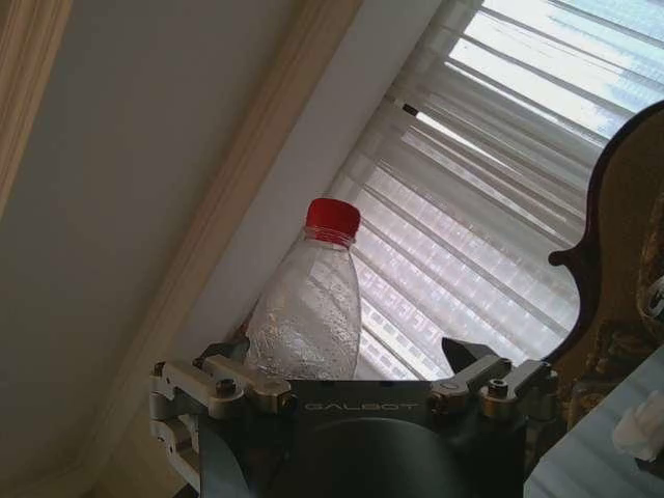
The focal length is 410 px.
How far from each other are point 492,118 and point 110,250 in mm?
2188

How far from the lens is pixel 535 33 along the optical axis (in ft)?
7.396

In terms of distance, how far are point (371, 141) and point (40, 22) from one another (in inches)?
75.45

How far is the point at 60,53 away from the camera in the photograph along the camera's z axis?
4.092 feet

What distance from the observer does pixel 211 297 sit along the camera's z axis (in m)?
2.381

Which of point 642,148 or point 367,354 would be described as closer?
point 642,148

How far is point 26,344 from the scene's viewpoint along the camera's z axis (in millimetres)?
1837

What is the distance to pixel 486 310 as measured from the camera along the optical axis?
2.366 m

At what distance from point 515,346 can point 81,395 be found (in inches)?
100.74

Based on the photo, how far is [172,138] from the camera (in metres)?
1.759

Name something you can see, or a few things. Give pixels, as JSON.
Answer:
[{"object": "bottle", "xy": [309, 316]}]

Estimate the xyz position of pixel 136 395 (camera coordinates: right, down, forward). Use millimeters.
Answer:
(-1191, 904, 2517)

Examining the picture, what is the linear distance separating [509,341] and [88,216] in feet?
7.319

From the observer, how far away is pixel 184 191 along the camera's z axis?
2016 mm

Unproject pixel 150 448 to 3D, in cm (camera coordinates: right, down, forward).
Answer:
(-109.8, 123.4, 250.9)

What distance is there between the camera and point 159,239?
2087 mm

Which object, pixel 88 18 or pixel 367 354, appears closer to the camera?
pixel 88 18

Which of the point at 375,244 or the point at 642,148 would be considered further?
the point at 375,244
